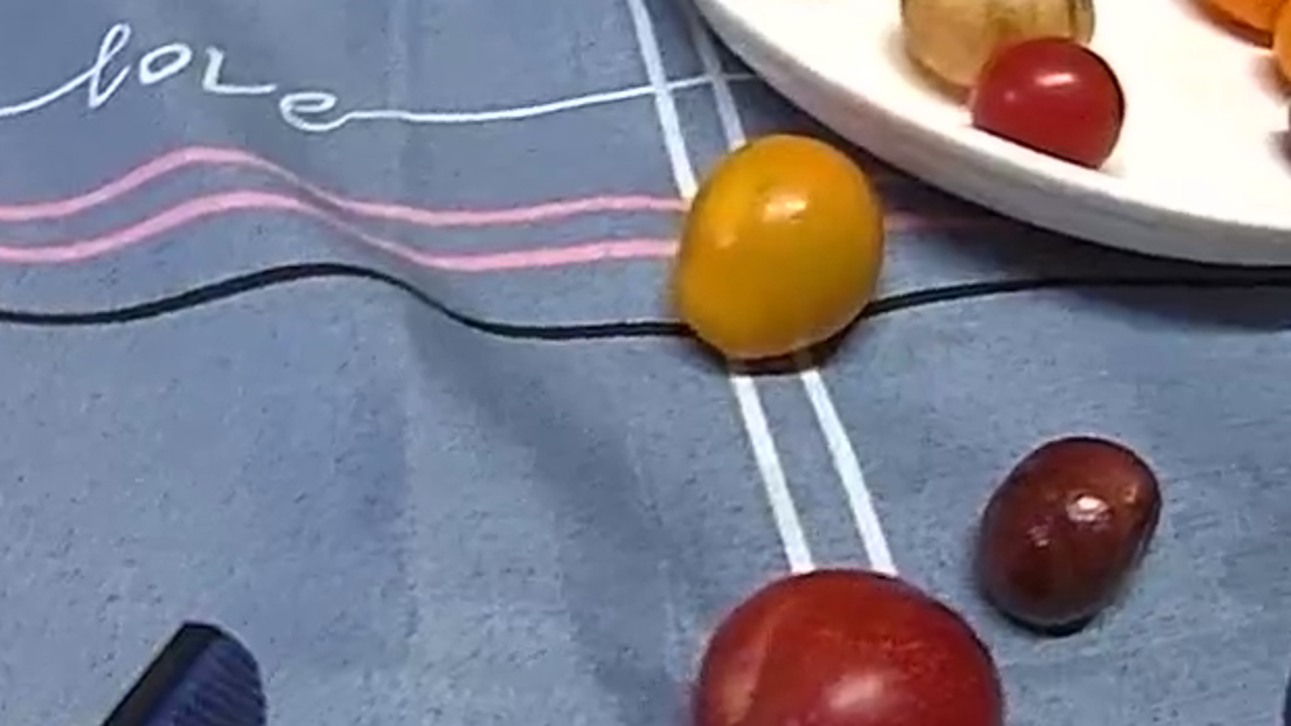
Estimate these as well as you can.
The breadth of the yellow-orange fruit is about 3.7 cm.
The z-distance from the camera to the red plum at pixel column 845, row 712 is 15.3 cm.
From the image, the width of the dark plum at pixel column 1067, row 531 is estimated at 2.6 cm.
